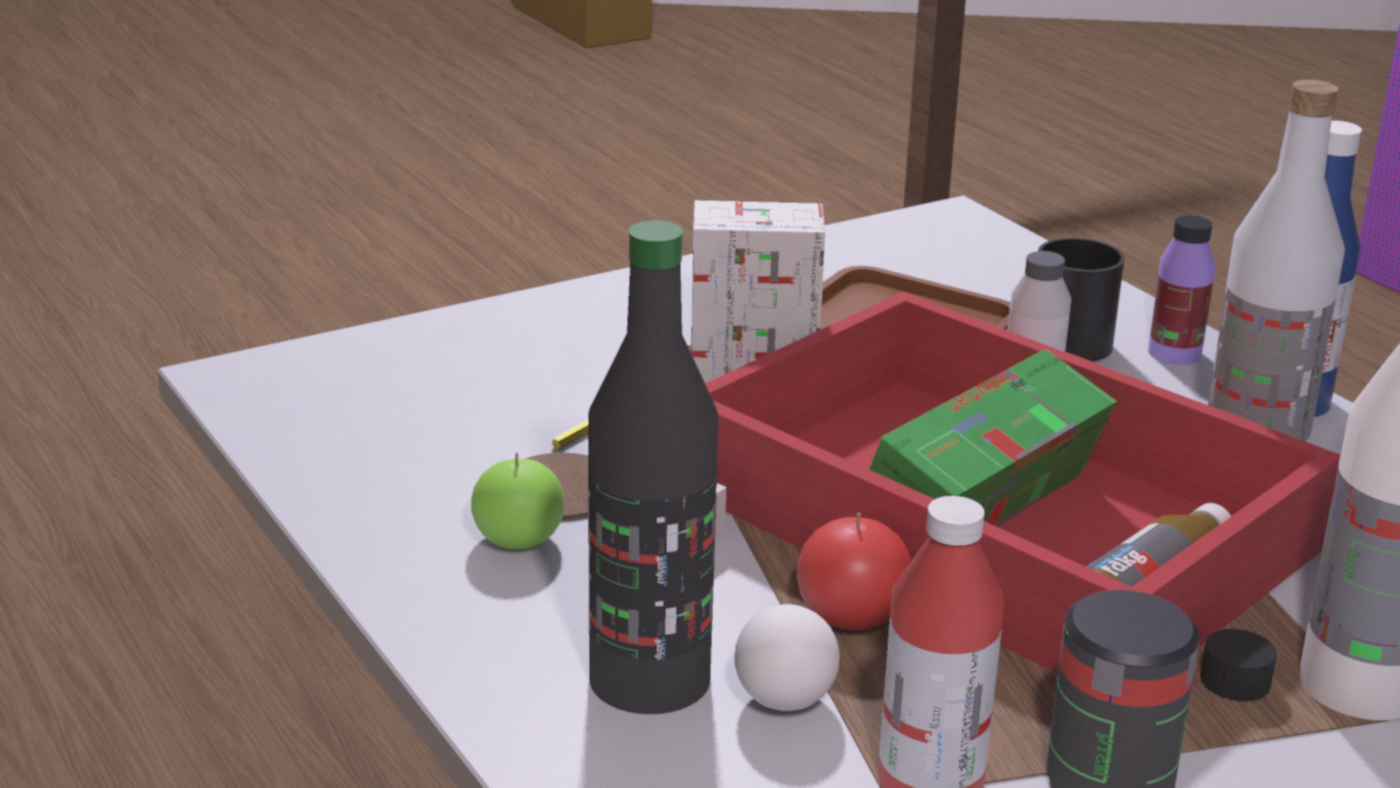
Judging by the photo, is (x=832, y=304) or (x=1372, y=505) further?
(x=832, y=304)

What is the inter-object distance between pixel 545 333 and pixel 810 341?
0.918 ft

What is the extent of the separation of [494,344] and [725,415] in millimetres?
333

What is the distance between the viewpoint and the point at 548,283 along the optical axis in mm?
3292

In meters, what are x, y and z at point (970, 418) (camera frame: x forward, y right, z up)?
(1.375, 0.186, -0.017)

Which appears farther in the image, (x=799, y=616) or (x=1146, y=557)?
(x=1146, y=557)

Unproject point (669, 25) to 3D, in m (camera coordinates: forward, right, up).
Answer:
(4.602, -0.070, 0.849)

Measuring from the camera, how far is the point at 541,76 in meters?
4.25

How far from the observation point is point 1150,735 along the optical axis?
1104mm

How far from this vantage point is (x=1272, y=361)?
4.647 feet

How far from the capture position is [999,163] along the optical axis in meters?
3.84

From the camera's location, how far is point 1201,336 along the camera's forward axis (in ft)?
5.43

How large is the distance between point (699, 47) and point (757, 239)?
303.2 cm

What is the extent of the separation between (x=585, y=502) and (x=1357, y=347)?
80.73 inches

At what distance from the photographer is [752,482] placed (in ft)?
4.58

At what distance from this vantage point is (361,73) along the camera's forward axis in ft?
13.91

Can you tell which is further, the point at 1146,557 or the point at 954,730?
the point at 1146,557
